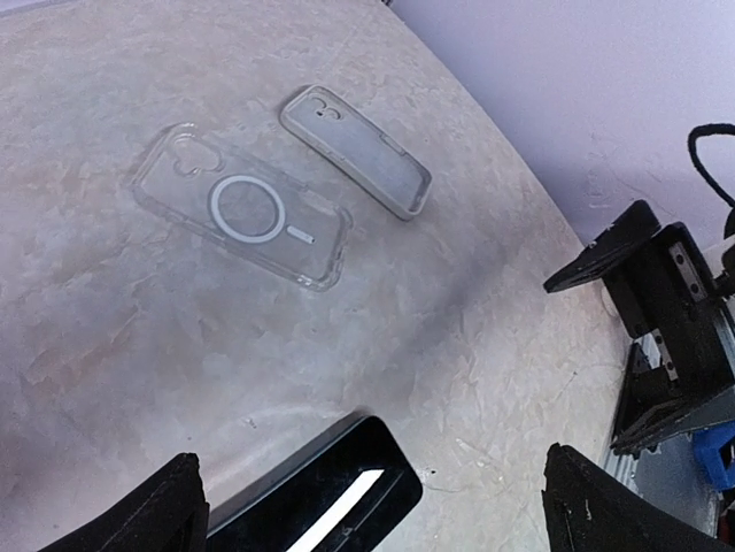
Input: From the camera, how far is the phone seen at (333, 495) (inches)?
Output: Roughly 8.3 inches.
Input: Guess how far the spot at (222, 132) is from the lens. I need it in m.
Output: About 0.285 meters from the camera.
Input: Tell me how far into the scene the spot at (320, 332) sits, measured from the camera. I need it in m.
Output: Maybe 0.262 meters.
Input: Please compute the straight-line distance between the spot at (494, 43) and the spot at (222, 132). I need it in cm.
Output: Close to 52.7 centimeters.
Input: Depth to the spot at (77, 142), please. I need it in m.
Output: Approximately 0.214 meters.
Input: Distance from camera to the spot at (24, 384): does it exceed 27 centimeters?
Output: no
